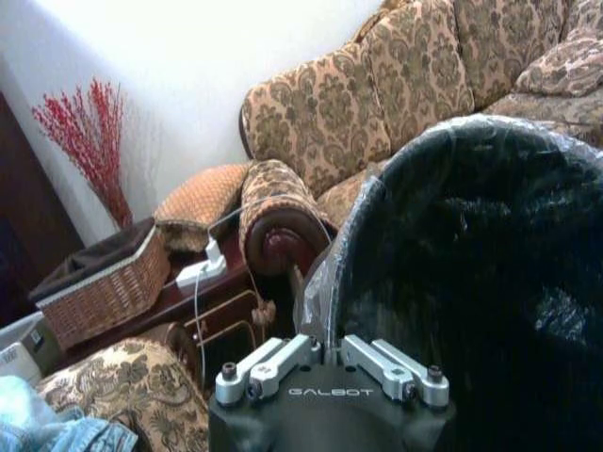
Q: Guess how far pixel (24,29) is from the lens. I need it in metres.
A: 1.59
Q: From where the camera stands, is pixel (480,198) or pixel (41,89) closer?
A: pixel (480,198)
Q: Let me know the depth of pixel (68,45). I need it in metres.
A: 1.64
